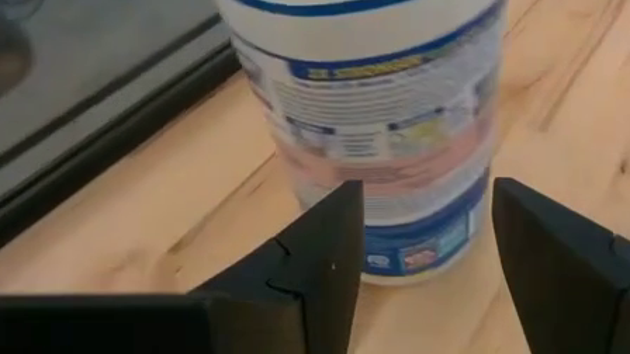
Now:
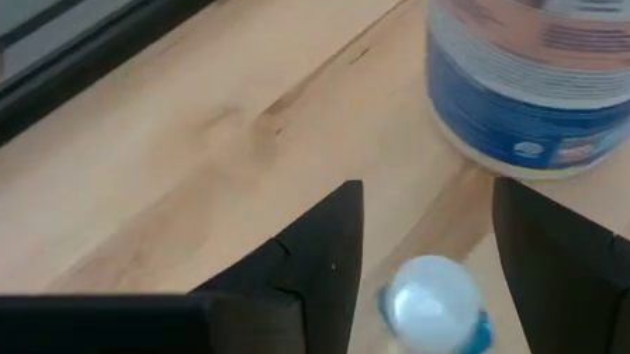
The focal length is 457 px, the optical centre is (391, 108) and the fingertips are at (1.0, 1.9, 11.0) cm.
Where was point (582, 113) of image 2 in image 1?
[399, 227]
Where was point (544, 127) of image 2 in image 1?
[378, 241]
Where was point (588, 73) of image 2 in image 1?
[384, 198]
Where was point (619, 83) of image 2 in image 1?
[413, 202]
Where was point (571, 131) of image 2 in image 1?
[402, 242]
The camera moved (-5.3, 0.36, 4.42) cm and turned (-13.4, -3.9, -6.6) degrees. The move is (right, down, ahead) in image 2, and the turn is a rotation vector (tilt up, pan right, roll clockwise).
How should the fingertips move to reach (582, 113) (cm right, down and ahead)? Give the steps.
In image 1: (399, 227)
Lens distortion: small
With the camera's turn undone = (399, 227) rotated by (13.4, 3.9, 6.6) degrees = (422, 120)
Disparity in x = 422 - 582 = -160 px
Pixels from centre = 422 - 391 = 31 px
Depth = (focal length × move right - pixels from centre × move ahead) / disparity = (457 × (-5.3) - 31 × 4.42) / (-160) = (-2422.1 - 137.02) / (-160) = -2559.12 / (-160) = 16.0 cm
Right of the camera = (x - centre x) × depth / focal length = (582 - 391) × 16.0 / 457 = 6.7 cm
Down from the camera = (y - centre y) × depth / focal length = (113 - 108) × 16.0 / 457 = 0.2 cm
Offset = (right, down, depth) - fingertips = (6.7, 0.2, 16.0) - (1.0, 1.9, 11.0) = (5.7, -1.7, 5.0) cm
Between the fingers? no
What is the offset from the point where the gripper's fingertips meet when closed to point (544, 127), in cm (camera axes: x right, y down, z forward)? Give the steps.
In image 1: (378, 241)
Lens distortion: small
With the camera's turn undone = (378, 241) rotated by (13.4, 3.9, 6.6) degrees = (400, 130)
Disparity in x = 400 - 544 = -144 px
Pixels from centre = 400 - 391 = 9 px
Depth = (focal length × move right - pixels from centre × move ahead) / disparity = (457 × (-5.3) - 9 × 4.42) / (-144) = (-2422.1 - 39.78) / (-144) = -2461.88 / (-144) = 17.1 cm
Right of the camera = (x - centre x) × depth / focal length = (544 - 391) × 17.1 / 457 = 5.7 cm
Down from the camera = (y - centre y) × depth / focal length = (127 - 108) × 17.1 / 457 = 0.7 cm
Offset = (right, down, depth) - fingertips = (5.7, 0.7, 17.1) - (1.0, 1.9, 11.0) = (4.7, -1.2, 6.1) cm
Between the fingers? no
